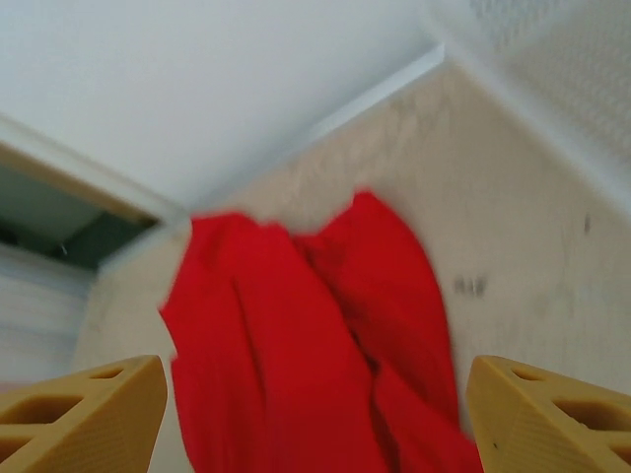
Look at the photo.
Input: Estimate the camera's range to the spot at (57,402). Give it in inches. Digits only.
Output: 2.9
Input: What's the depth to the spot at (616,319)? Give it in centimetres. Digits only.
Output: 26.5
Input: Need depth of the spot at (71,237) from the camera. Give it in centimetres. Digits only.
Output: 337.8
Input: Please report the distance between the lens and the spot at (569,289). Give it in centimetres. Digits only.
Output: 29.0
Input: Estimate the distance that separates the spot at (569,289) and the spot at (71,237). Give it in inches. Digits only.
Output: 151.9
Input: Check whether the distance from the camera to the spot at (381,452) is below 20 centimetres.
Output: no
